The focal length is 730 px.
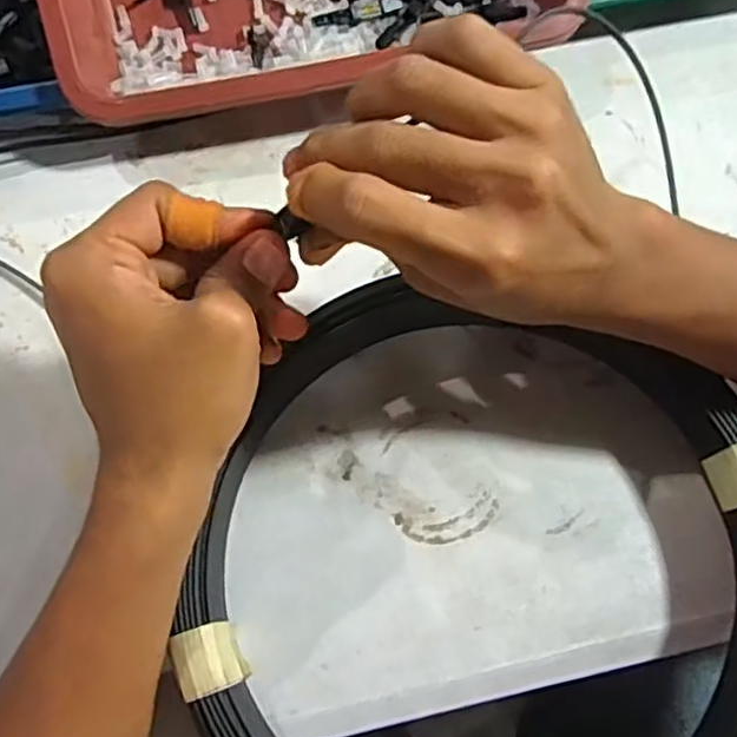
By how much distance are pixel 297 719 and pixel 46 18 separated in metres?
0.344

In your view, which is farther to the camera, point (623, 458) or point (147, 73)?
point (147, 73)

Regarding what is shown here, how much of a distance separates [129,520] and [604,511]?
21.8 centimetres

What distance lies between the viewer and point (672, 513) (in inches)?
13.41

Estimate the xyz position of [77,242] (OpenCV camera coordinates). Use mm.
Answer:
(-97, -42, 243)

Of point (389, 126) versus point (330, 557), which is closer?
point (389, 126)

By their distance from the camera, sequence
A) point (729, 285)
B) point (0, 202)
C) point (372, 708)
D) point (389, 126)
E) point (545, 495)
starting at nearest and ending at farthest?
point (389, 126) < point (729, 285) < point (372, 708) < point (545, 495) < point (0, 202)

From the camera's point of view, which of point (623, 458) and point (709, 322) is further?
point (623, 458)

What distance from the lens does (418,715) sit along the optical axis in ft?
1.018

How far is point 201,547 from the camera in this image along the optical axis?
28.7 cm

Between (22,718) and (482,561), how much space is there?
0.644 ft

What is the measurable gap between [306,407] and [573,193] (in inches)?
6.73

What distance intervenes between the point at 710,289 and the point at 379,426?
0.157m

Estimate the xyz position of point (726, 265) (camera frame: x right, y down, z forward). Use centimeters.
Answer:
(13.8, -3.9, 28.3)

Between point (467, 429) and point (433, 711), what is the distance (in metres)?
0.129

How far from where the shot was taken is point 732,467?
0.311m

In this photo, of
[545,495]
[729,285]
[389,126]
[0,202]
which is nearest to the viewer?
[389,126]

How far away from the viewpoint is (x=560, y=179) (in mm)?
225

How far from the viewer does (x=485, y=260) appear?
0.221 meters

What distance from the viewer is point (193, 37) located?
0.404 m

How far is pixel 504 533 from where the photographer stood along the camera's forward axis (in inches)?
13.34

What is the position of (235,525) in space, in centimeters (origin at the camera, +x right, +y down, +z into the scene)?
(-6.2, 7.4, 33.7)

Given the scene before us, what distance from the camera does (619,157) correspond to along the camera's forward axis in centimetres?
40.5
